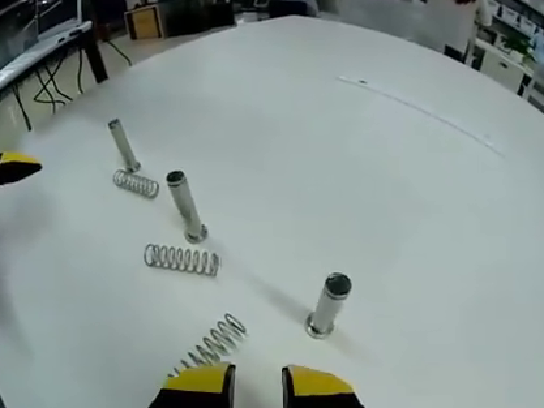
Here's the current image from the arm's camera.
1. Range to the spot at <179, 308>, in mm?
That's 160 mm.
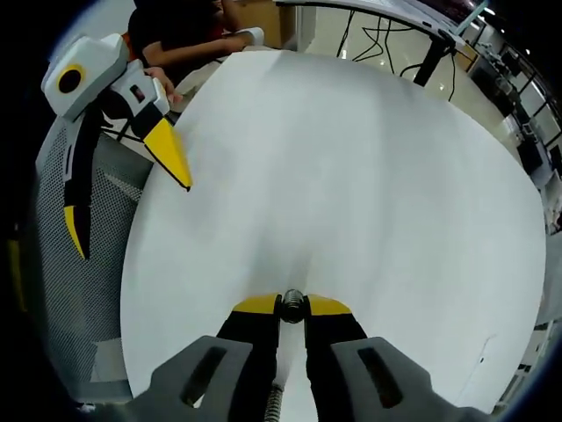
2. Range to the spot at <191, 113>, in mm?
That's 216 mm.
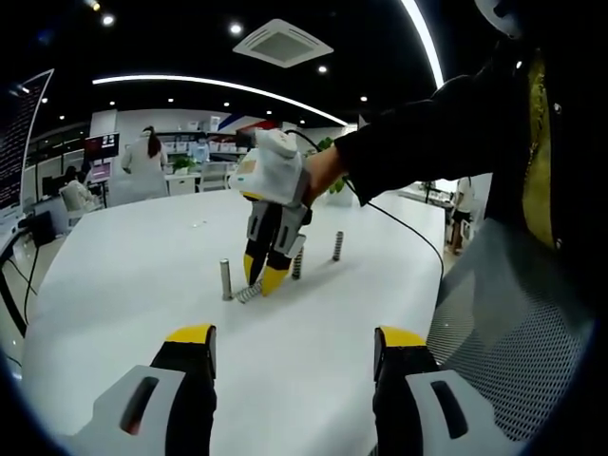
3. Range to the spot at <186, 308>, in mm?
That's 221 mm.
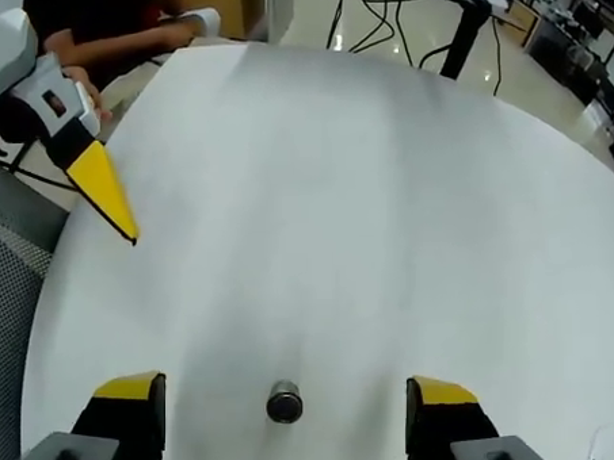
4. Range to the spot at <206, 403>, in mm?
That's 142 mm.
